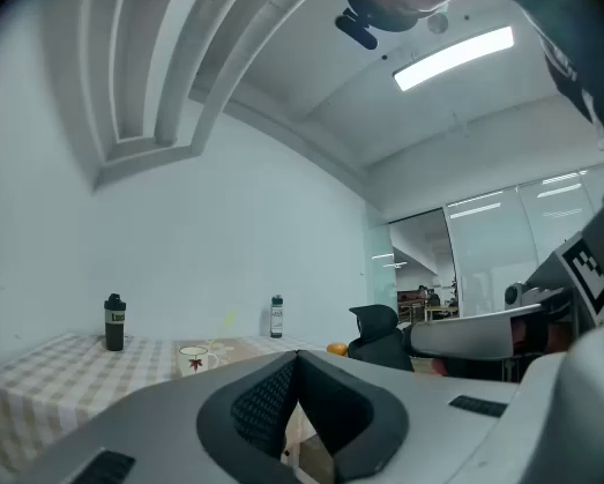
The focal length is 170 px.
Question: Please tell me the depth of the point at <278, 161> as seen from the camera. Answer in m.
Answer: Depth: 1.49 meters.

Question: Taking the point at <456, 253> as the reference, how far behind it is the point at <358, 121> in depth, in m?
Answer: 0.41 meters behind.

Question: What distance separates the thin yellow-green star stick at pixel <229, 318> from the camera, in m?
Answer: Maybe 0.90 meters.

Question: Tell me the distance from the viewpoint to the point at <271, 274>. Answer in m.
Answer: Maybe 1.17 meters.

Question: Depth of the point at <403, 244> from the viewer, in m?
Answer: About 3.71 meters.

